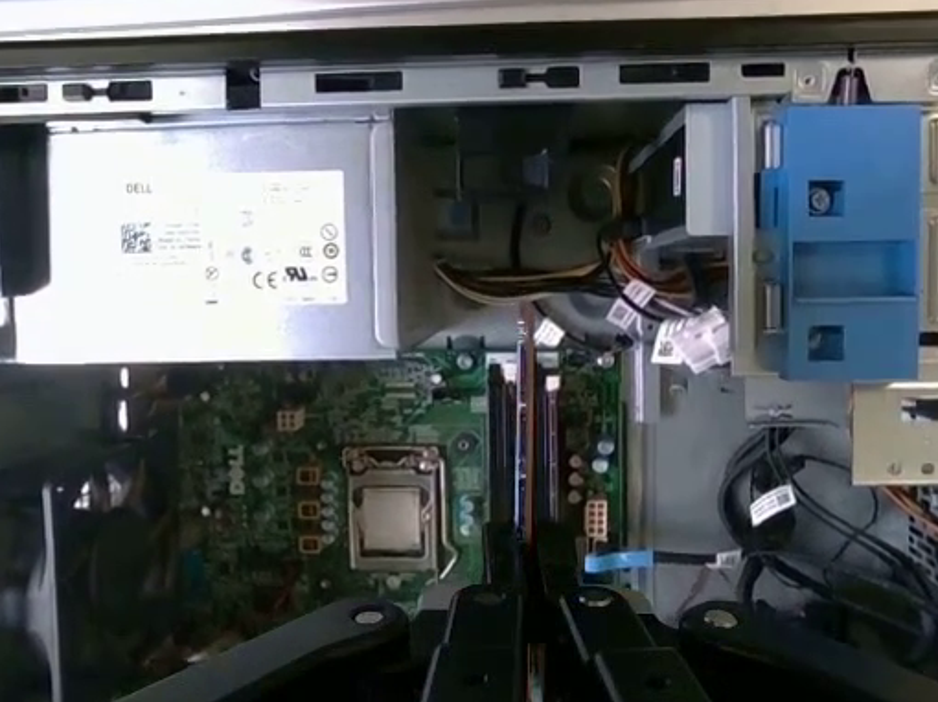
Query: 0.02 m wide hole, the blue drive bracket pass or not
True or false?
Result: False
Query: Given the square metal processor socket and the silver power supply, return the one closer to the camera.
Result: Checking the square metal processor socket against the silver power supply, the one with less depth is the silver power supply.
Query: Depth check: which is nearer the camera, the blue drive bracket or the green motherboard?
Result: In the depth comparison of the blue drive bracket and the green motherboard, the closer one is the blue drive bracket.
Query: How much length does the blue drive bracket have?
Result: The span of the blue drive bracket along its longest direction is 0.080 m.
